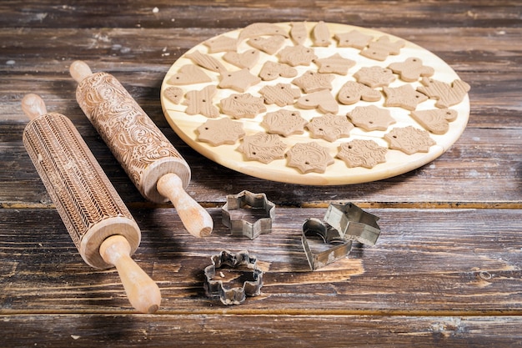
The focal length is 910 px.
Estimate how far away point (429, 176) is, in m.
1.105
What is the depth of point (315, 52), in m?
1.279
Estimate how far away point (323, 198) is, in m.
1.070
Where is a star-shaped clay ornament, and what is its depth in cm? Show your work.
Pixel: (362, 153)
Edge pixels: (338, 153), (385, 154)
Span in the image = sqrt((385 - 338)^2 + (154 - 153)^2) = 47 px
Actual span ≈ 5.6 cm
Distance from the camera = focal length * actual span / span in the image = 910 * 5.6 / 47 = 108.4 cm
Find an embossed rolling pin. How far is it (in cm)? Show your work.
Pixel: (87, 201)
Edge pixels: (25, 96), (152, 311)
Span in the image = sqrt((152 - 25)^2 + (311 - 96)^2) = 250 px
Actual span ≈ 26.5 cm
Distance from the camera = focal length * actual span / span in the image = 910 * 26.5 / 250 = 96.5 cm
